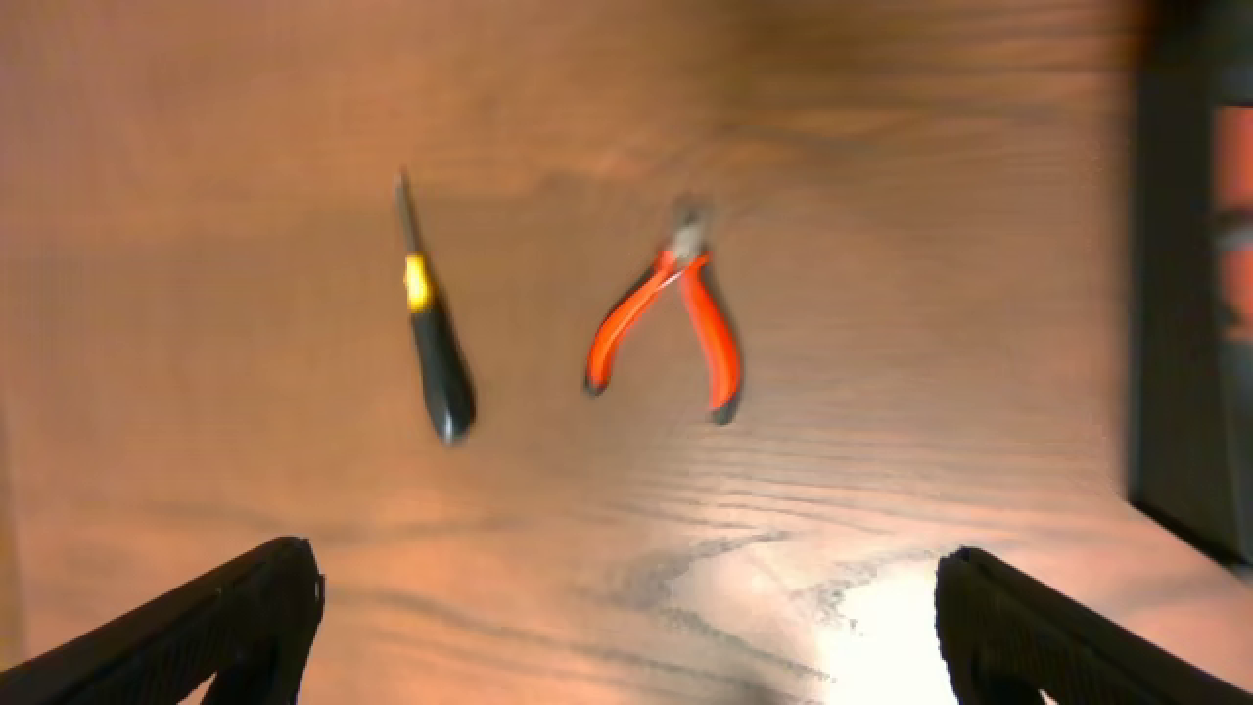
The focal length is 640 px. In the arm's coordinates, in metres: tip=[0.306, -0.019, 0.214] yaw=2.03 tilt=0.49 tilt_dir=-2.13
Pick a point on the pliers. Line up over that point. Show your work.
Pliers: pixel (680, 263)
Where the gripper would land: (753, 405)
Offset right in the image ≈ -0.036 m
Offset up in the image ≈ 0.069 m
Image right, in the arm's axes = (cos(yaw), sin(yaw)) = (cos(2.03), sin(2.03)) = (-0.443, 0.896)
Image up, in the arm's axes = (-sin(yaw), cos(yaw)) = (-0.896, -0.443)
Move = offset right * image right + offset up * image up = -0.036 * (-0.443, 0.896) + 0.069 * (-0.896, -0.443) = (-0.046, -0.063) m
New position = tip + move = (0.306, -0.019) + (-0.046, -0.063) = (0.260, -0.082) m
Length of the move = sqrt((-0.046)^2 + (-0.063)^2) = 0.078 m
Already lined up (within 0.02 m)? 0.078 >= 0.02, so no
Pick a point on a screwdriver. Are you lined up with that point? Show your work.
Screwdriver: pixel (445, 378)
Where the gripper would land: (753, 405)
Offset right in the image ≈ -0.164 m
Offset up in the image ≈ 0.009 m
Image right, in the arm's axes = (cos(yaw), sin(yaw)) = (cos(2.03), sin(2.03)) = (-0.443, 0.896)
Image up, in the arm's axes = (-sin(yaw), cos(yaw)) = (-0.896, -0.443)
Move = offset right * image right + offset up * image up = -0.164 * (-0.443, 0.896) + 0.009 * (-0.896, -0.443) = (0.065, -0.151) m
New position = tip + move = (0.306, -0.019) + (0.065, -0.151) = (0.371, -0.170) m
Length of the move = sqrt(0.065^2 + (-0.151)^2) = 0.164 m
Lined up (within 0.02 m)? 0.164 >= 0.02, so no
